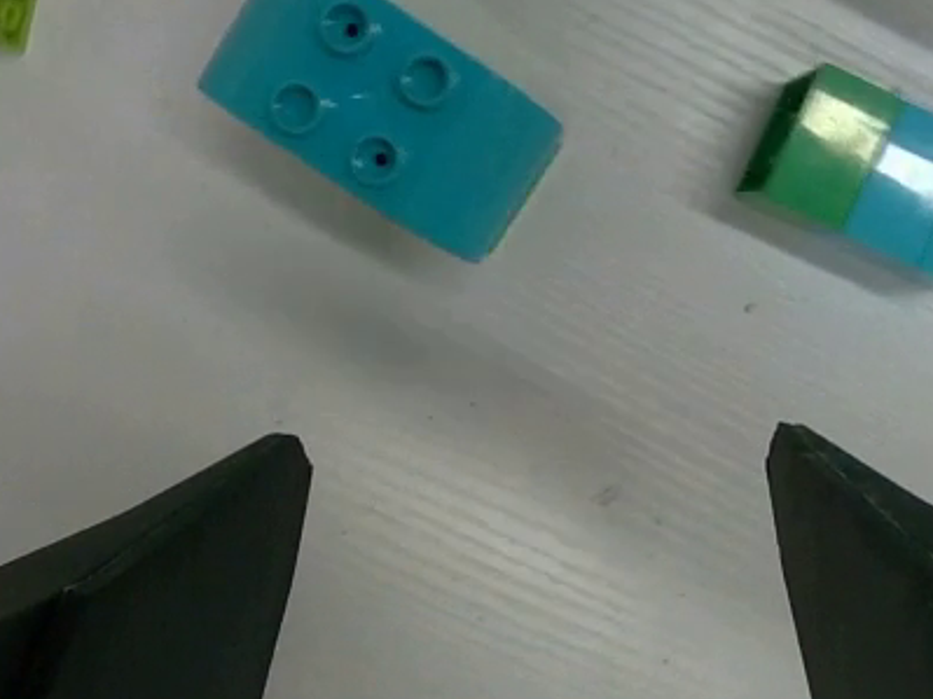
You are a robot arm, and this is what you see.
(1) How far in the gripper's pointing direction does the green lego at (821, 146) lie beyond the fingertips?
A: 5 cm
B: 8 cm
Solution: B
(2) can u tell if the green lego at (821, 146) is left or right of gripper
A: left
B: right
Solution: B
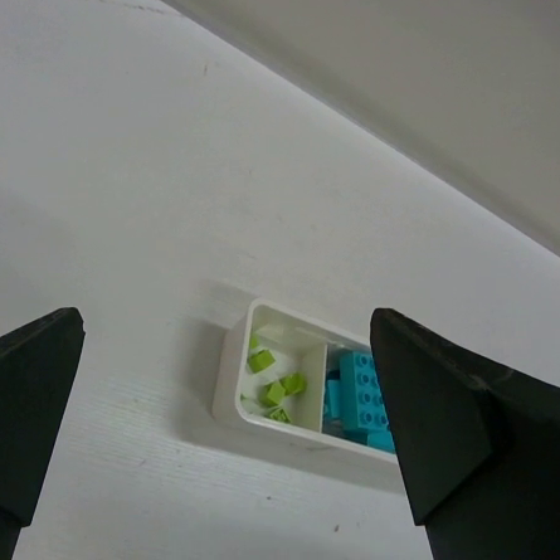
(3) How far in the gripper's pointing direction does the white tray at (301, 340) lie beyond the fingertips?
A: 24 cm
B: 14 cm
C: 5 cm
D: 8 cm
Solution: B
(4) can u tell if the white tray at (301, 340) is left or right of gripper
A: right
B: left
Solution: A
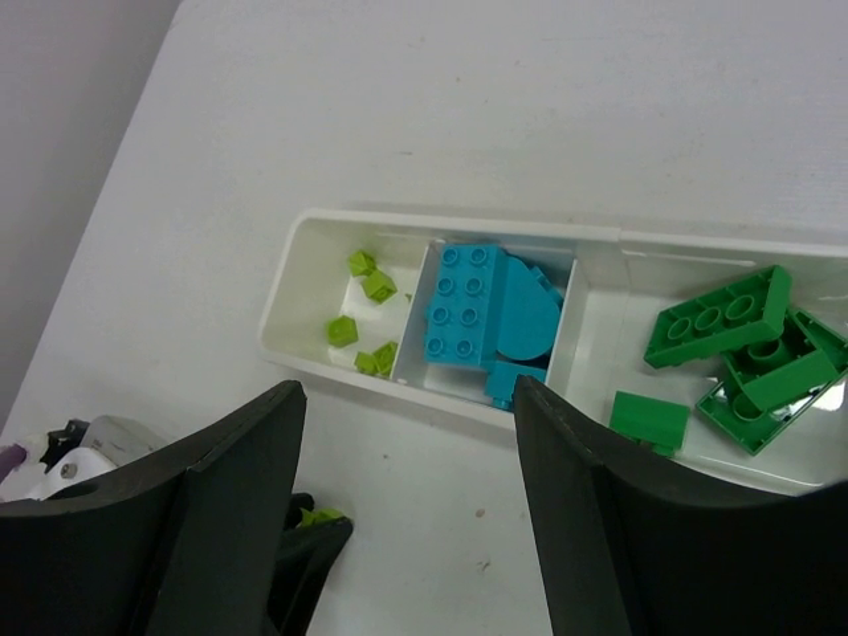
(5) How far in the gripper's pointing direction does the small yellow-green brick at (342, 334) lie beyond the fingertips?
A: 14 cm
B: 3 cm
C: 29 cm
D: 7 cm
Solution: A
(6) can u tell if the white tray at (619, 277) is left or right of gripper
A: right
B: left
Solution: A
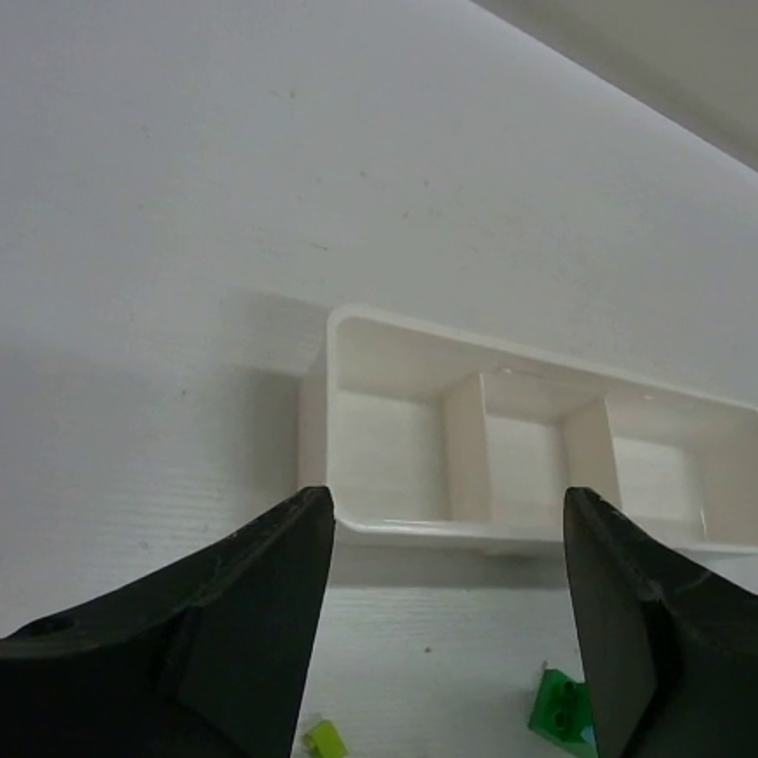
(7) How far in the gripper's pointing direction does the green lego at (562, 711) lie beyond the fingertips?
Solution: 2 cm
(8) can u tell if the white tray at (447, 435) is left or right of gripper
A: left
B: right
Solution: A
